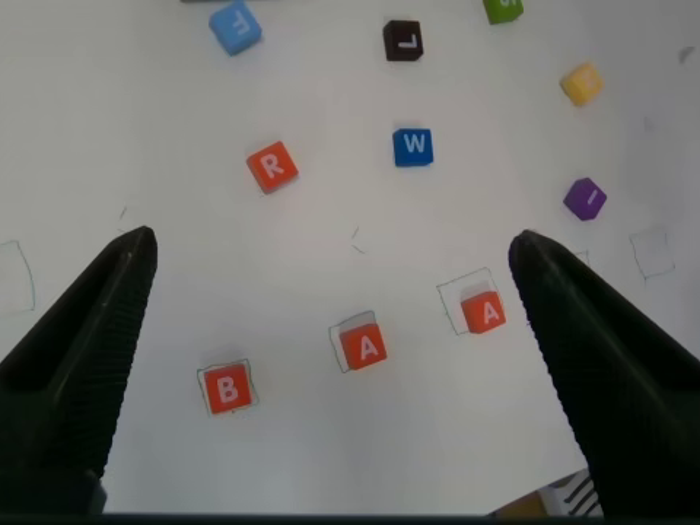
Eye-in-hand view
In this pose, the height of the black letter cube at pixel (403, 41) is 0.7 inches.
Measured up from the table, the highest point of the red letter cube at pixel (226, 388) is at 0.6 inches.
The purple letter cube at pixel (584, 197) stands 0.7 inches high.
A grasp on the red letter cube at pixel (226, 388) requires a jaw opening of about 1.2 inches.
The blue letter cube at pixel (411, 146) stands 0.7 inches high.
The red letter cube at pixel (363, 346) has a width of 1.3 inches.
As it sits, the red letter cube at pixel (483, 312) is 0.6 inches tall.
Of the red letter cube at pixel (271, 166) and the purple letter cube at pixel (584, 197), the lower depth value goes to the red letter cube.
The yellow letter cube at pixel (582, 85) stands 0.7 inches high.
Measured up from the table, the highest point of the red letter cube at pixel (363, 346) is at 0.6 inches.
